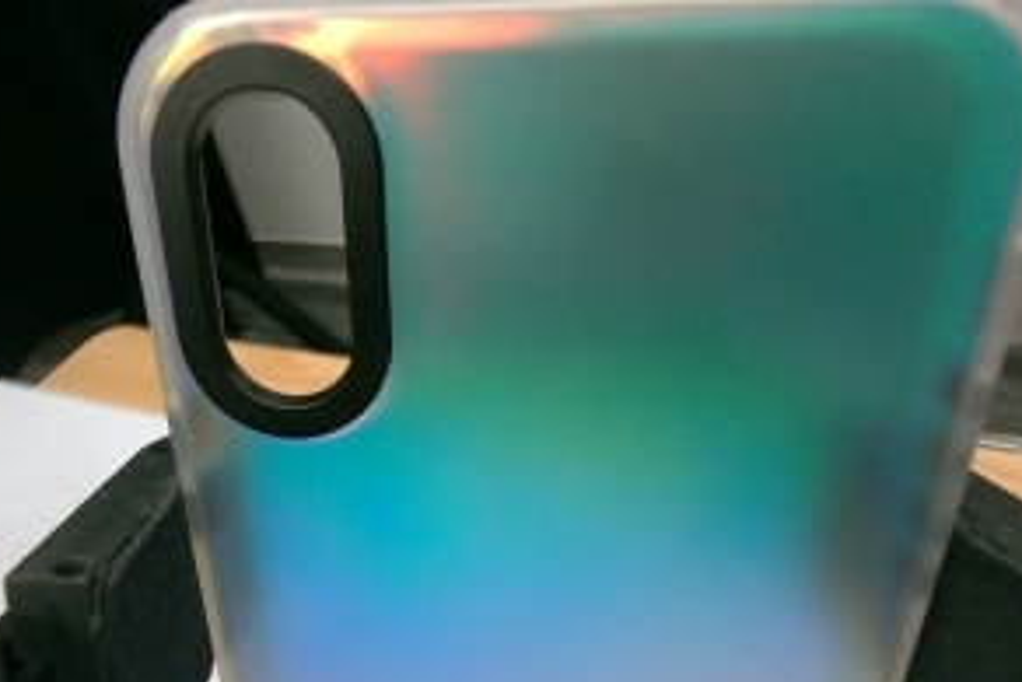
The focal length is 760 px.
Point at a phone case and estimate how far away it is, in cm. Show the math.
Pixel: (572, 543)
Edges: (173, 419), (978, 419)
Span in the image = 978 − 173 = 805 px
Real span ≈ 7.0 cm
Depth = focal length × real span / span in the image = 760 × 7.0 / 805 = 6.6 cm
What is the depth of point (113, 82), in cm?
130.6
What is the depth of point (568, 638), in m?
0.077
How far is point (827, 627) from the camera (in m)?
0.075
